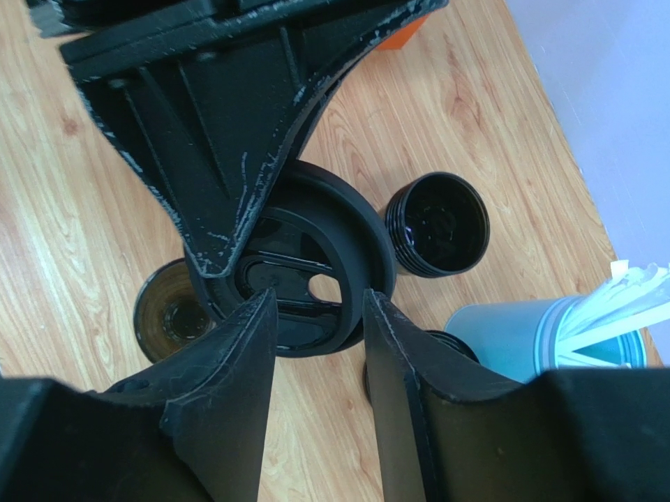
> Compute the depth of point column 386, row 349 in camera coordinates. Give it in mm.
104
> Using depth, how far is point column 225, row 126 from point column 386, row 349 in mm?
77
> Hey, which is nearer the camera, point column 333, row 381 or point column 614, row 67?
point column 333, row 381
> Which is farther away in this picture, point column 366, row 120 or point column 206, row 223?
point column 366, row 120
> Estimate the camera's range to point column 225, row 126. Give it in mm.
129
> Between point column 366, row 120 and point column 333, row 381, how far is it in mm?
291
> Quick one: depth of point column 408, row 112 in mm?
541
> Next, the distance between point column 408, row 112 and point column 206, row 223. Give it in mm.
440
